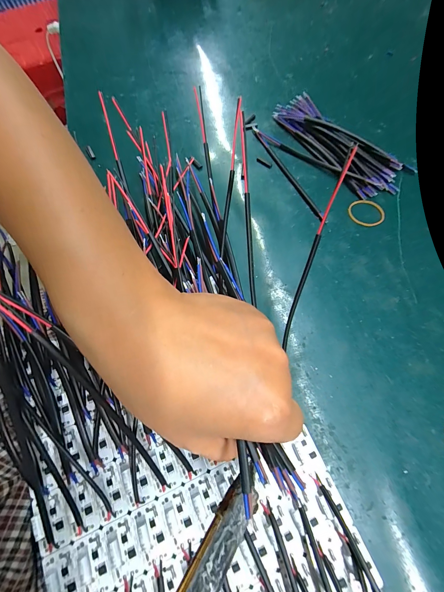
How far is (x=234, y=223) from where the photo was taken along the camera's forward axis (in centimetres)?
25.5

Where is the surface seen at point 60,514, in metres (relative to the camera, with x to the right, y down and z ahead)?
(-0.111, 0.150, 0.177)

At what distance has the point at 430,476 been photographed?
7.46 inches

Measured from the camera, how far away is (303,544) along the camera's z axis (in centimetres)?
17.4

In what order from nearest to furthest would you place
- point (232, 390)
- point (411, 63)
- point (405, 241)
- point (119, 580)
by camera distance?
1. point (232, 390)
2. point (119, 580)
3. point (405, 241)
4. point (411, 63)

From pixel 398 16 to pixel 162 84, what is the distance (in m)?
0.36

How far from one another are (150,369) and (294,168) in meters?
0.26

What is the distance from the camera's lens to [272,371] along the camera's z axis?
0.403 ft

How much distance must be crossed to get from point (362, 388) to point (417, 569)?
0.373 feet

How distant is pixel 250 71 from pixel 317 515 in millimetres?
466

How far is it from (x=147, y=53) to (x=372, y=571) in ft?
1.86

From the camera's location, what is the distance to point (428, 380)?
21.0cm

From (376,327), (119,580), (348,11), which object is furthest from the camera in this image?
(348,11)

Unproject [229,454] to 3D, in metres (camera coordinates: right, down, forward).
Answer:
(0.004, 0.094, 0.153)

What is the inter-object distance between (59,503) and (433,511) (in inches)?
10.37

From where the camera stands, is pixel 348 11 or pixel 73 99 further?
pixel 348 11

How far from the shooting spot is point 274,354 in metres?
0.13

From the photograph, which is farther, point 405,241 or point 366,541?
point 405,241

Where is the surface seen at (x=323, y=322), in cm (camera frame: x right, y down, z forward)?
(8.8, 2.3, 22.5)

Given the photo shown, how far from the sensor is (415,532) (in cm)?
17.8

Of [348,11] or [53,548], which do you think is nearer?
[53,548]

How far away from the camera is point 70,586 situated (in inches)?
6.48

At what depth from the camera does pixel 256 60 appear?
340 mm
